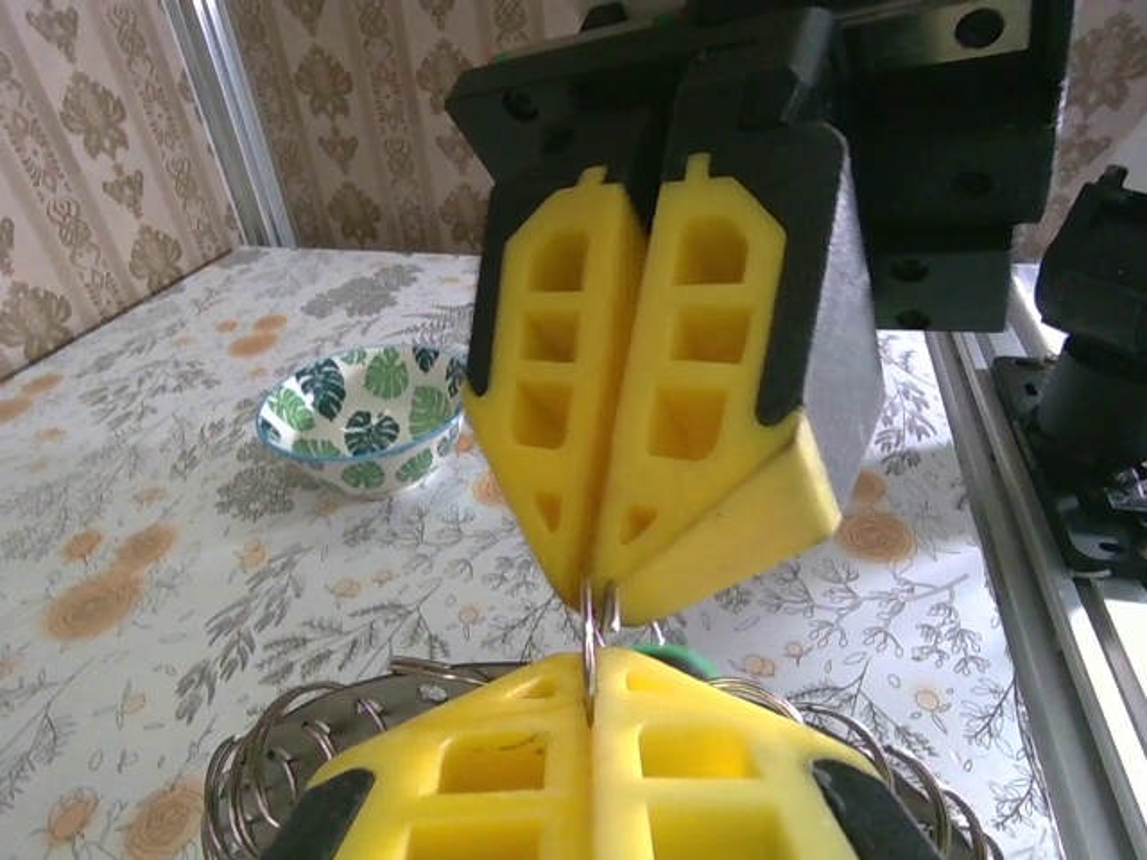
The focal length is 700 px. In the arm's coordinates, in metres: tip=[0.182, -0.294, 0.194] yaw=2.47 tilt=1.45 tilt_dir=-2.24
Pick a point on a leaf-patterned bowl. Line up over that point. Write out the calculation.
Leaf-patterned bowl: pixel (364, 418)
Spot straight below the gripper: below the picture
Offset right in the picture ≈ -0.151 m
Offset up in the picture ≈ 0.320 m
Picture right, in the arm's axes = (cos(yaw), sin(yaw)) = (cos(2.47), sin(2.47)) = (-0.783, 0.622)
Picture up, in the arm's axes = (-sin(yaw), cos(yaw)) = (-0.622, -0.783)
Move = offset right × picture right + offset up × picture up = -0.151 × (-0.783, 0.622) + 0.320 × (-0.622, -0.783) = (-0.081, -0.344) m
New position = tip + move = (0.182, -0.294) + (-0.081, -0.344) = (0.101, -0.638) m
Distance to move = √((-0.081)² + (-0.344)²) = 0.353 m
Lined up already (within 0.02 m)? 0.353 ≥ 0.02, so no
